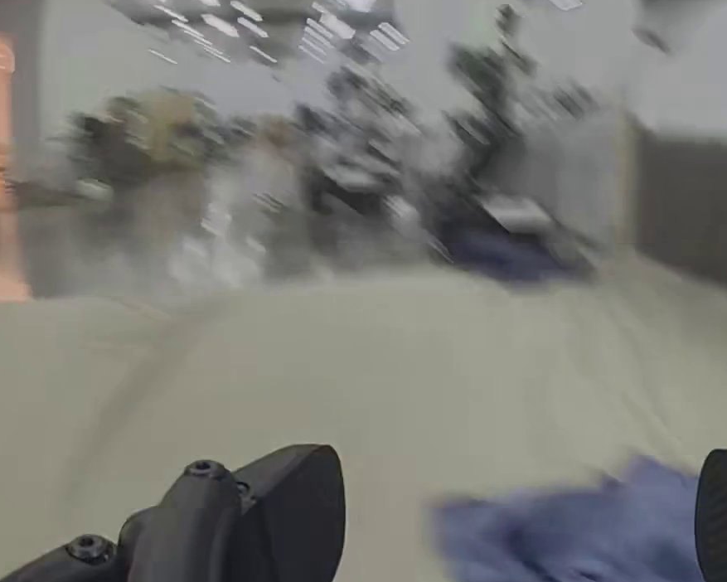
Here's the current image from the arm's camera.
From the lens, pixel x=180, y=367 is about 69 centimetres away.
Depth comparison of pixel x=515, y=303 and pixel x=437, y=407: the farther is pixel x=515, y=303.
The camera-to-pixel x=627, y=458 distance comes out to 43 centimetres.
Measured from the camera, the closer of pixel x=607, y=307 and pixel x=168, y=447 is pixel x=168, y=447.
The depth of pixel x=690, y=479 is 38 centimetres.
